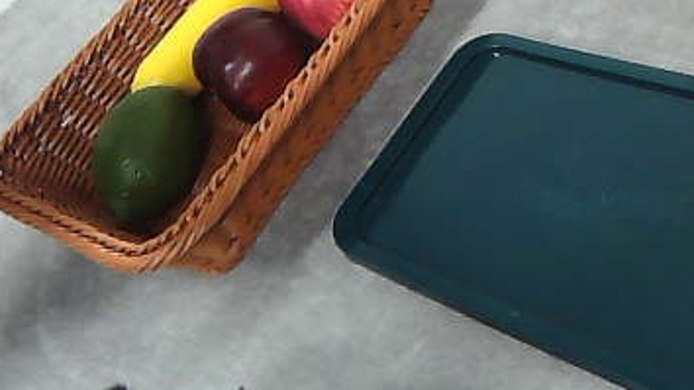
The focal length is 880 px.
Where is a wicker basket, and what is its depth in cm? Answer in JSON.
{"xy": [75, 134], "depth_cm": 56.7}
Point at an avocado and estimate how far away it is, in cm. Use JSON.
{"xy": [148, 149], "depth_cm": 50.7}
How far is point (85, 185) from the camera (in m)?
0.569
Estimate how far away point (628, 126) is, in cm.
45.5
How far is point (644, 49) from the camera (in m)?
0.486
